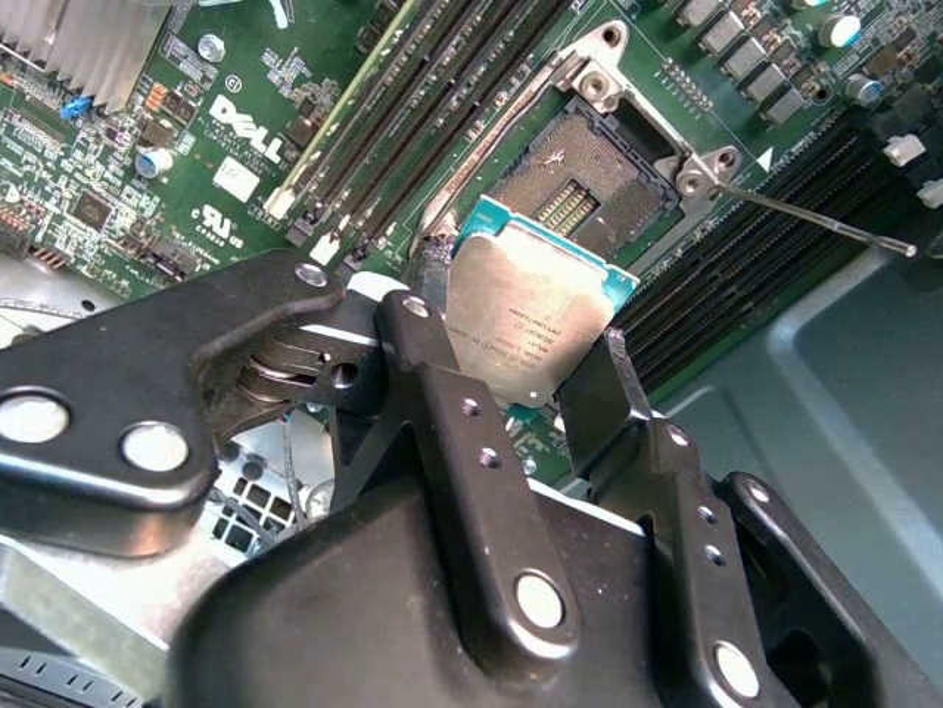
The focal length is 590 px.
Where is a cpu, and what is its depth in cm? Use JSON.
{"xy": [534, 301], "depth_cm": 14.2}
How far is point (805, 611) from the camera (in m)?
0.094
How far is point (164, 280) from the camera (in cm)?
22.7
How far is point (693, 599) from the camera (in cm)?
7.5
